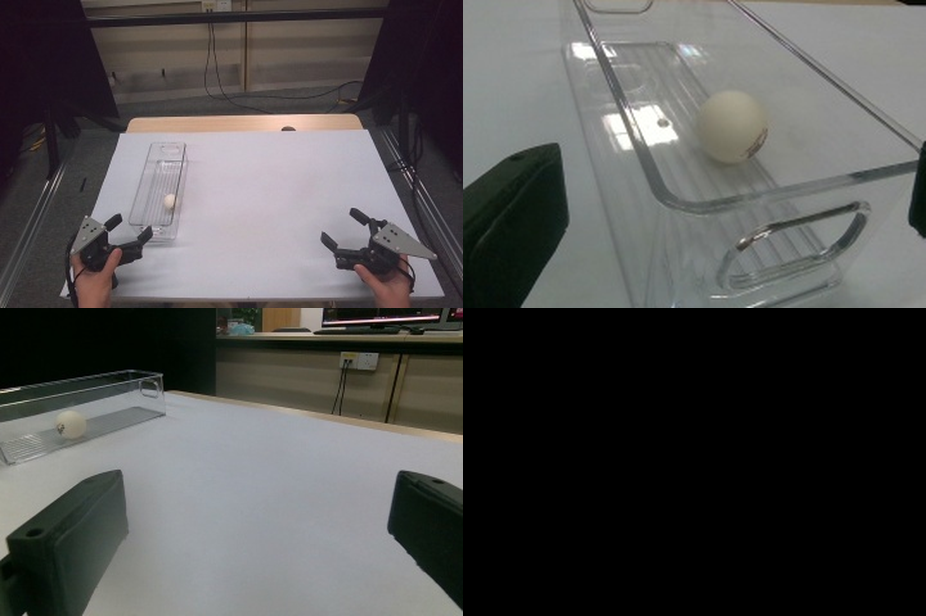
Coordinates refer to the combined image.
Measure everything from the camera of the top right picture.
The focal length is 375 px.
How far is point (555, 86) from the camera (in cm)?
26.1
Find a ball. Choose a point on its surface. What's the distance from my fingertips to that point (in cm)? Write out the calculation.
Where the fingertips would meet: pixel (732, 159), depth ≈ 11.4 cm
Ball: pixel (732, 128), depth ≈ 19.6 cm
Ahead = object depth - fingertip depth = 19.6 - 11.4 = 8.2 cm
Right of the fingertips ≈ 0.7 cm
Down from the fingertips ≈ -1.1 cm
Total distance = sqrt(ahead^2 + right^2 + down^2) = sqrt(8.2^2 + 0.7^2 + (-1.1)^2) = 8.3 cm
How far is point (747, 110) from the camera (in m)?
0.20
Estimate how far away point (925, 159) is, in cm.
7.6
